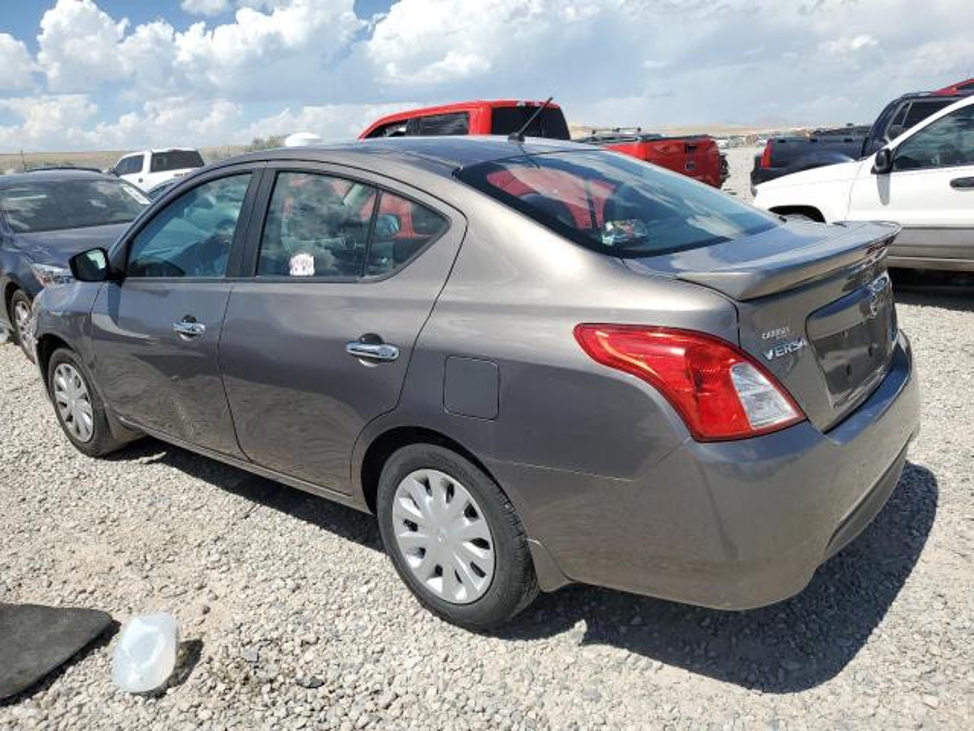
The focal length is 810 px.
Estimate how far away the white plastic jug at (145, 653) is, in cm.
283.2
